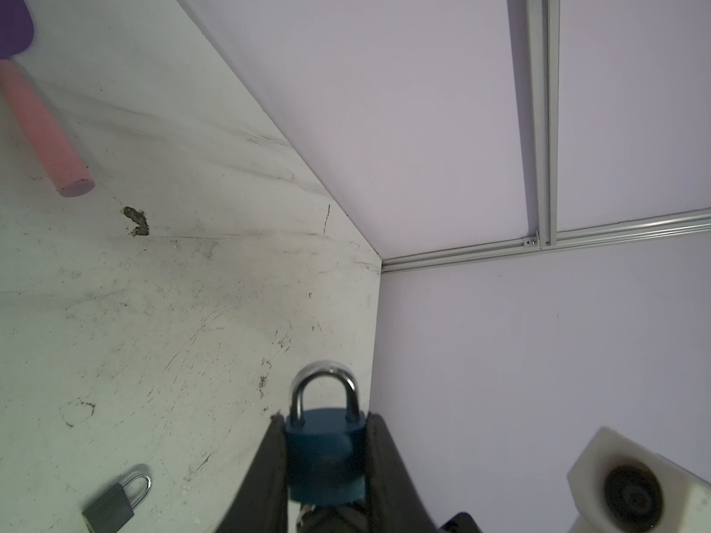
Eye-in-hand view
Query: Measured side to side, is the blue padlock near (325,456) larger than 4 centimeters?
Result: no
